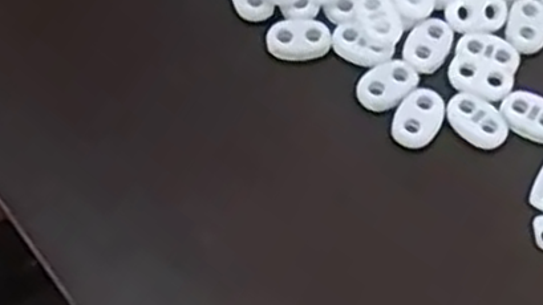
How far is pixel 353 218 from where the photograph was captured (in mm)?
313

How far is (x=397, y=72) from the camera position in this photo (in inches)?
13.12

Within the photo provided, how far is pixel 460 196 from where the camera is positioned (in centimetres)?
31.6

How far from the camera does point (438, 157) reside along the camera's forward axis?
32.2 cm

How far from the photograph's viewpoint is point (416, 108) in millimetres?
327

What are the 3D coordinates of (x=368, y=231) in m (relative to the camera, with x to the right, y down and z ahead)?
(0.031, 0.025, 0.311)

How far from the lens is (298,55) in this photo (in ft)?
1.111

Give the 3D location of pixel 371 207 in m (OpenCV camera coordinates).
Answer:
(0.033, 0.018, 0.315)

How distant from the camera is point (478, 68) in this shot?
334 millimetres

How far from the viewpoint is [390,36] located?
33.5 cm

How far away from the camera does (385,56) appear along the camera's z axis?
13.22 inches
